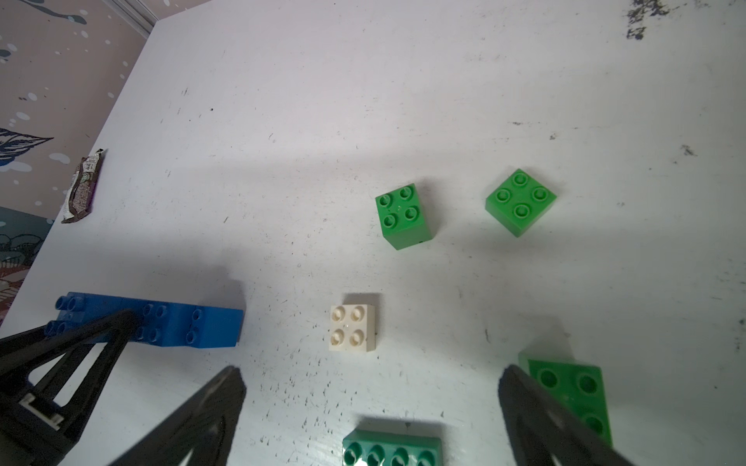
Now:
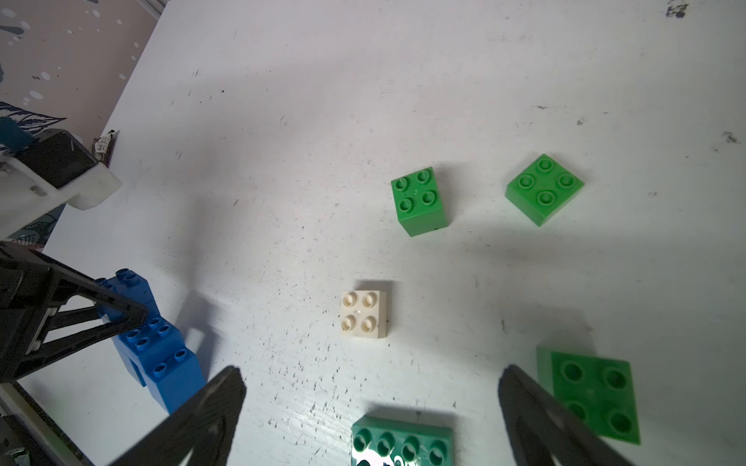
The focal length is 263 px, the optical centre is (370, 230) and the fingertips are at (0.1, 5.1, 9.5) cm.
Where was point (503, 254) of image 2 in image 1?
[485, 265]
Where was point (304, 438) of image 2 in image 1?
[296, 455]
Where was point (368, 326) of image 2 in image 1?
[356, 340]
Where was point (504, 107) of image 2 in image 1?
[482, 124]
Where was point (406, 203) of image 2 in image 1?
[390, 219]
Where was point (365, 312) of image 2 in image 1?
[353, 326]
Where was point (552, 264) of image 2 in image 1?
[530, 273]
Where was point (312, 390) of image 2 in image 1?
[304, 405]
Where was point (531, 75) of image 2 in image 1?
[506, 93]
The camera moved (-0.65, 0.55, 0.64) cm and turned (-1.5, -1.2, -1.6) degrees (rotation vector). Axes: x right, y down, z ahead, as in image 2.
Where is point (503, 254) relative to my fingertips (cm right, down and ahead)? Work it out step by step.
In image 1: (485, 265)
Lens distortion: small
Corrected for the turn = (485, 265) rotated by (1.5, 1.2, 1.6) degrees = (490, 262)
Shift in x = 490 - 503 = -13 px
Pixels from centre = 490 - 370 = 120 px
Depth = (focal length · move right - pixels from centre · move ahead) / shift = (263 · (-0.65) - 120 · 0.64) / (-13) = (-170.95 - 76.8) / (-13) = -247.75 / (-13) = 19.1 cm
Right of the camera = (x - centre x) · depth / focal length = (503 - 370) · 19.1 / 263 = 9.7 cm
Down from the camera = (y - centre y) · depth / focal length = (254 - 230) · 19.1 / 263 = 1.7 cm
From the fingertips = (right, down, depth) - fingertips = (9.7, 1.7, 19.1) - (0.1, 5.1, 9.5) = (9.6, -3.4, 9.6) cm
If I closed now, would that point be between the fingertips? no
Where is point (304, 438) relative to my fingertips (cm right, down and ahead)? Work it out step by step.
In image 1: (296, 455)
Lens distortion: small
Corrected for the turn = (296, 455) rotated by (1.5, 1.2, 1.6) degrees = (297, 440)
Shift in x = 297 - 304 = -7 px, too small to triangulate
Depth by eye ≈ 20.4 cm
Right of the camera ≈ -5.2 cm
Down from the camera ≈ 15.2 cm
From the fingertips = (right, down, depth) - fingertips = (-5.2, 15.2, 20.4) - (0.1, 5.1, 9.5) = (-5.3, 10.1, 10.9) cm
If I closed now, would that point be between the fingertips? no
